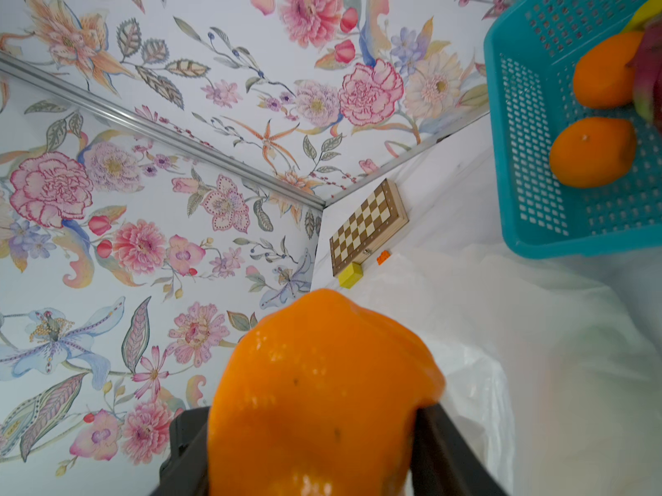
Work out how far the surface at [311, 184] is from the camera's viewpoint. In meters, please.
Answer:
0.908
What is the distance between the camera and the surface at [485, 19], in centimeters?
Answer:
41.8
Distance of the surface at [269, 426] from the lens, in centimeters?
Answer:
6.4
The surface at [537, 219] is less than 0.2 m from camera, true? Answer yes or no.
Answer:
No.
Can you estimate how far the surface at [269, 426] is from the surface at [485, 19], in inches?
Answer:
22.4
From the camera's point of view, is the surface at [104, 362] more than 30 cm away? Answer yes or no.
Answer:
Yes.
